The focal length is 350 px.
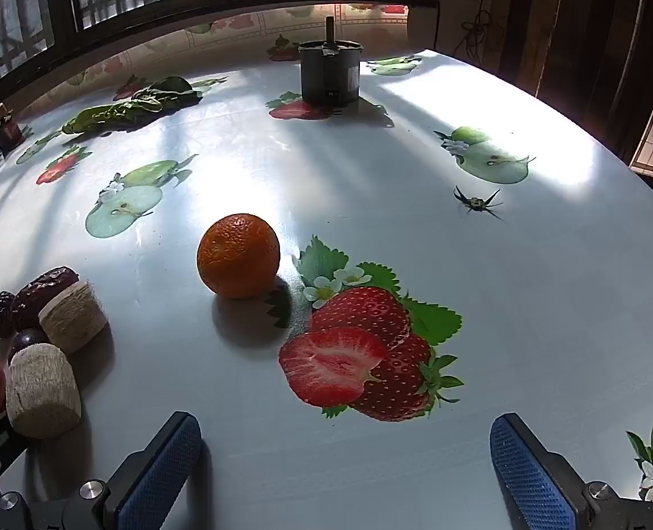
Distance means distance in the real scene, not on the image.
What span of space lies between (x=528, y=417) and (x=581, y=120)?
1379 millimetres

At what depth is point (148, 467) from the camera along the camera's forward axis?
0.069 m

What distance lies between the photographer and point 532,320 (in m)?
0.133

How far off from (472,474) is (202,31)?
2.123ft

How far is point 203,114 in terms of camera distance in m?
0.315

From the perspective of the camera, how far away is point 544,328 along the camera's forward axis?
0.425 ft

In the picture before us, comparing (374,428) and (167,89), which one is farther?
(167,89)

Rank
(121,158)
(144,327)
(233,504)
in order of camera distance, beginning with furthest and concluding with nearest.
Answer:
(121,158)
(144,327)
(233,504)

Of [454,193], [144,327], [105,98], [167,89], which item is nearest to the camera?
[144,327]

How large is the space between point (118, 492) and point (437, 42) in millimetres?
1438

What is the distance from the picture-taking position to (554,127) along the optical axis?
0.670ft

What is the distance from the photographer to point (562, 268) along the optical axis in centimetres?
15.3

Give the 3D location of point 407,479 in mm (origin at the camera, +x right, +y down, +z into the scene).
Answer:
(25, 67, 92)

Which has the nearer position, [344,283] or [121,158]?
[344,283]

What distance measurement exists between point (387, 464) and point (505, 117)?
273 millimetres

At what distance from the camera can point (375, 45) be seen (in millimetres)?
495

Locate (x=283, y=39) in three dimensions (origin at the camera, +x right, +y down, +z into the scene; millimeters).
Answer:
(-74, -375, 485)

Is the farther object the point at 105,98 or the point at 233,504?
the point at 105,98

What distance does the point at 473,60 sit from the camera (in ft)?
3.637

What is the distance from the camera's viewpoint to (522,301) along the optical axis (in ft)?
0.461

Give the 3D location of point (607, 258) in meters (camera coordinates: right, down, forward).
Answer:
(0.154, -0.010, 0.147)

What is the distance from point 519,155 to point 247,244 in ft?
0.665
